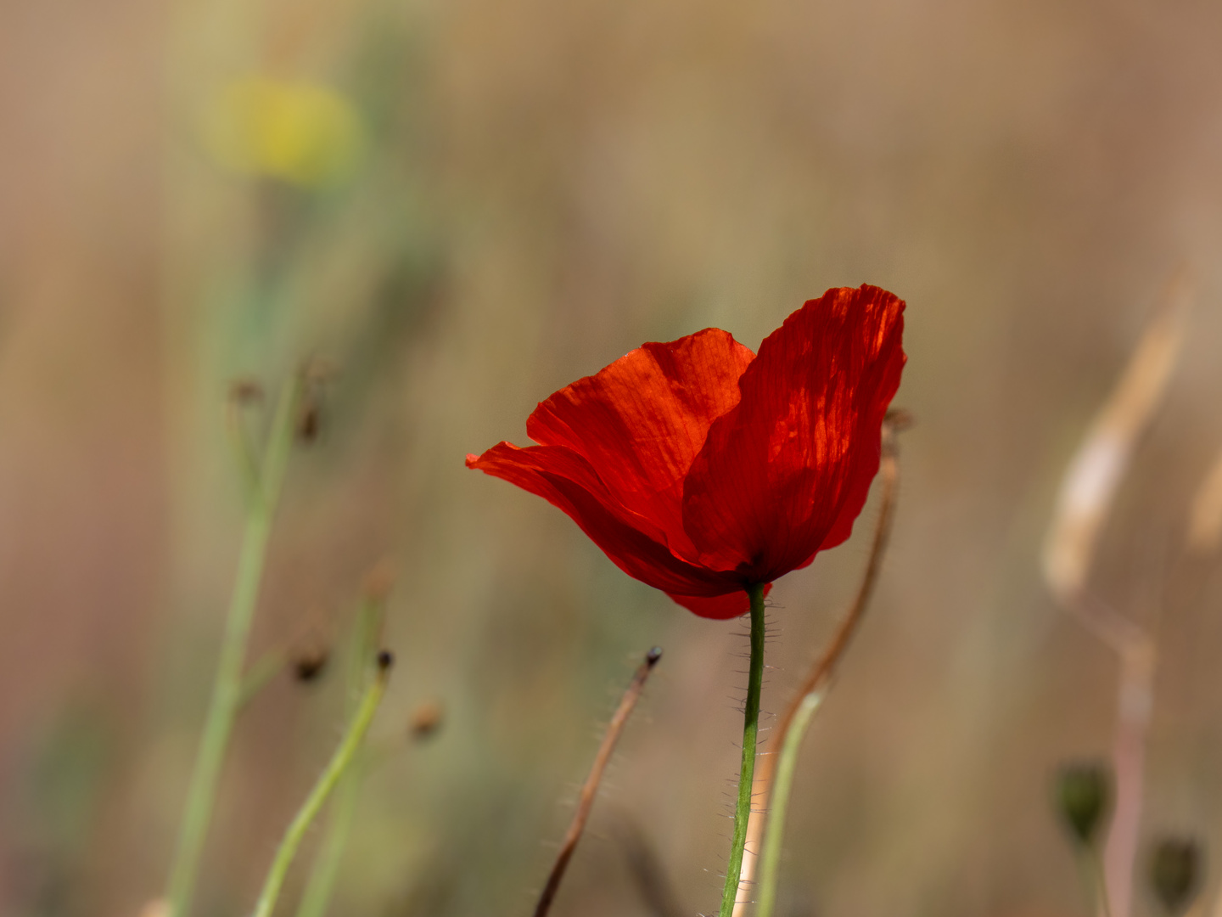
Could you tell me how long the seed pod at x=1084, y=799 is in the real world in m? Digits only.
0.014
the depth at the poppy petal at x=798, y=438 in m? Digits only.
0.220
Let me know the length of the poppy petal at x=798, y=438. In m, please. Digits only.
0.041
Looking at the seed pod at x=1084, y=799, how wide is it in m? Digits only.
0.010
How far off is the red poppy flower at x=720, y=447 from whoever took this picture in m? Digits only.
0.217
